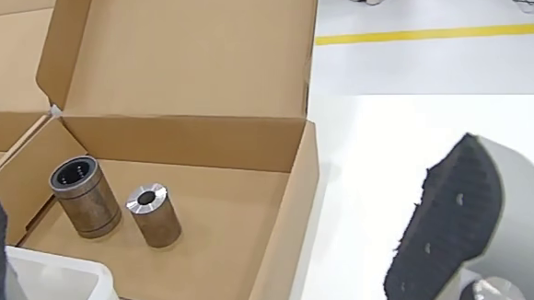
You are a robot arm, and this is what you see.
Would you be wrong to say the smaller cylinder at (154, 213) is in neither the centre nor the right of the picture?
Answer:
no
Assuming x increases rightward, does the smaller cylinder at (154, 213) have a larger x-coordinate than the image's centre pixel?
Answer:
no
